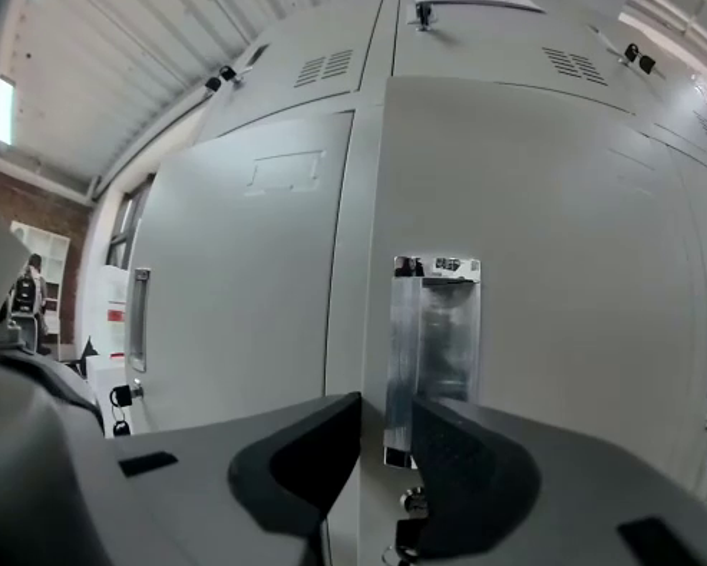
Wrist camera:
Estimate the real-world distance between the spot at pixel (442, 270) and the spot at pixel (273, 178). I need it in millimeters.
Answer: roughly 155 mm
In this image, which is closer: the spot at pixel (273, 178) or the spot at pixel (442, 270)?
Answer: The spot at pixel (442, 270).
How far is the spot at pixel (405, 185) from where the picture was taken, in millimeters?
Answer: Roughly 134 mm.
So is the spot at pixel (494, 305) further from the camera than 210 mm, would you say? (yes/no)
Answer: No
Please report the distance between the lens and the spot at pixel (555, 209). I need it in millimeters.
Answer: Roughly 97 mm.
